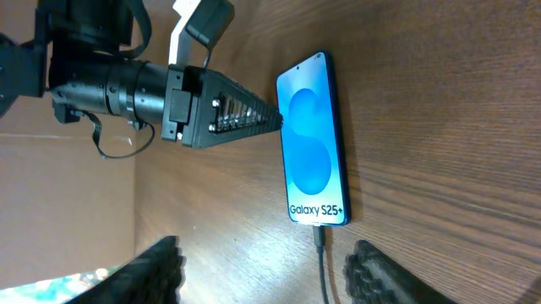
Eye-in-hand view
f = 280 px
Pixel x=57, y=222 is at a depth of 29.3 in.
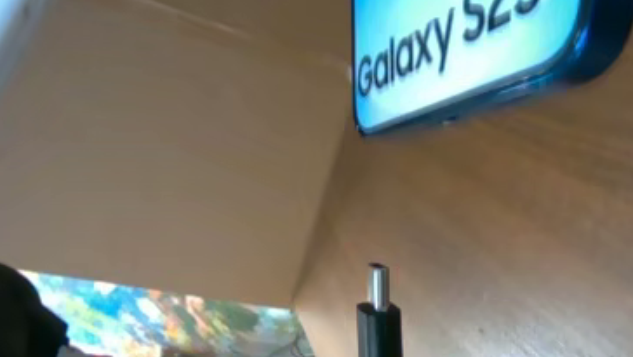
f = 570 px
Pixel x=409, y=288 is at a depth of 22.5 in.
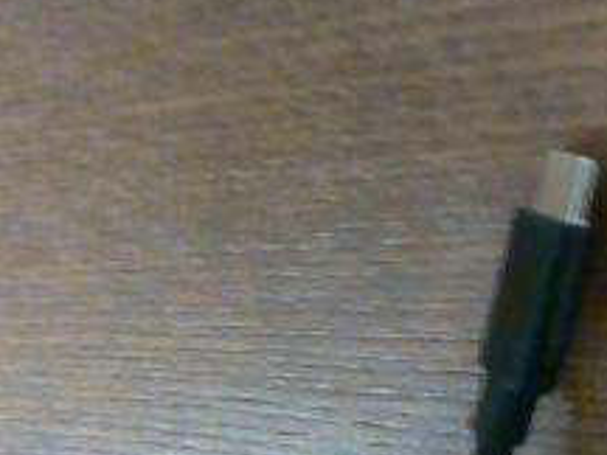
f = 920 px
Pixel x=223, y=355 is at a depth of 5.6 in.
